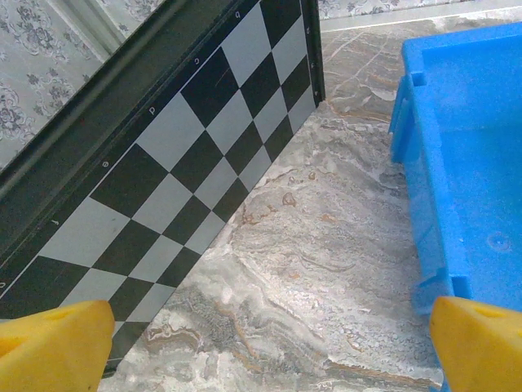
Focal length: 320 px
Is the checkerboard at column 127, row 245 less than 73mm from where the fingers end? Write 1 for yes and 0 for no. 0
Operator question: how far should I jog the arm left/right and up/down to center on the blue bin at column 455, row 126, in millimetres? Reply in plain English. 175mm to the right and 3mm up to line up with the blue bin.
how far till the fingertips are even with the blue bin
(in millimetres) Tell me briefly. 231mm forward.
